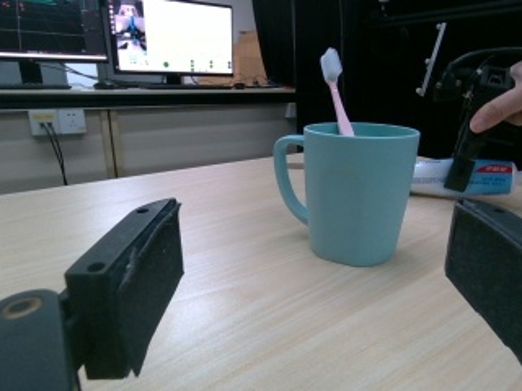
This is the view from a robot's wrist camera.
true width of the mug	10.8 cm
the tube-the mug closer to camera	the mug
